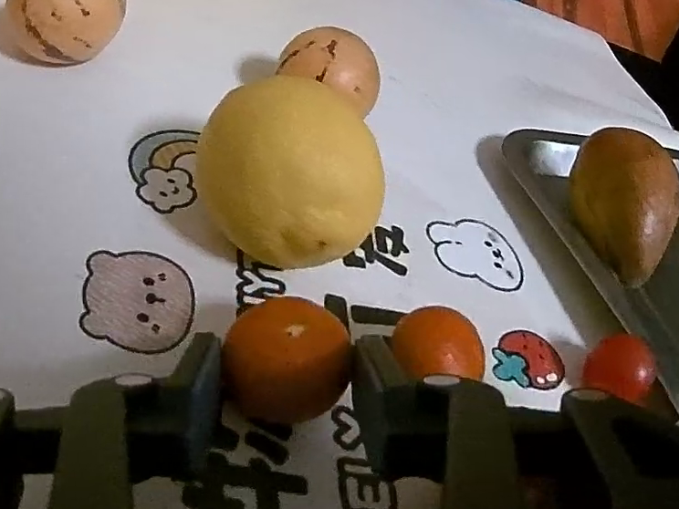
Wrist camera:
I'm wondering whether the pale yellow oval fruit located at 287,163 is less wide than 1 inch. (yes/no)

No

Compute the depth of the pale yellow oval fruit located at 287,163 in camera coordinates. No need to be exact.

That's 7 inches.

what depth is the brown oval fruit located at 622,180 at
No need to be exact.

Close to 10 inches.

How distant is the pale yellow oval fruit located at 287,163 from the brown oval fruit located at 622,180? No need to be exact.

approx 6 inches

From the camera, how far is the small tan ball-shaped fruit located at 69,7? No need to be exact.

10 inches from the camera.

